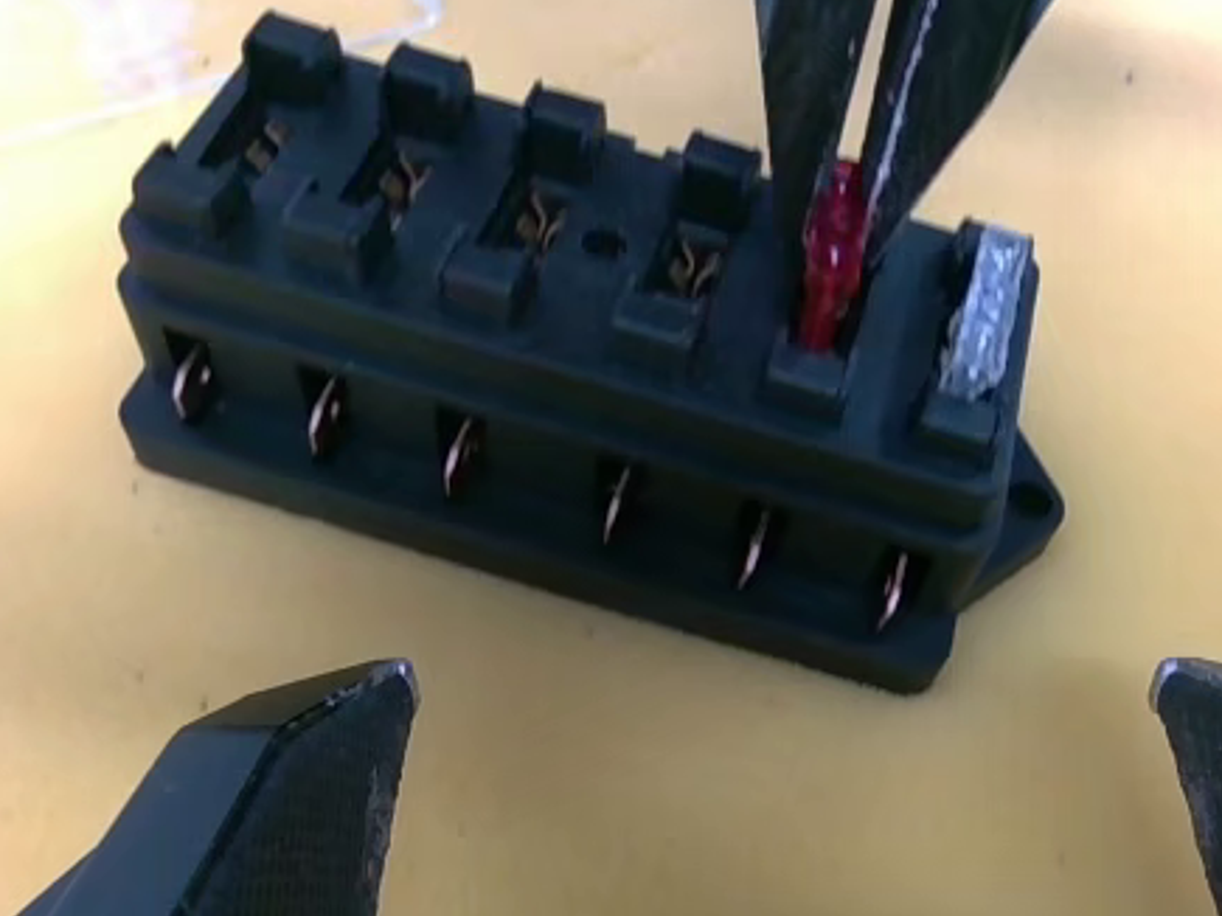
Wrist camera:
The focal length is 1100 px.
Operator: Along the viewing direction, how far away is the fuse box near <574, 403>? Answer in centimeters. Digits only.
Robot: 10.2
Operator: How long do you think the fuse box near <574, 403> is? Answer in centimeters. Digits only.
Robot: 9.8
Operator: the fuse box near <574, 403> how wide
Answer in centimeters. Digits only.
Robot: 4.5
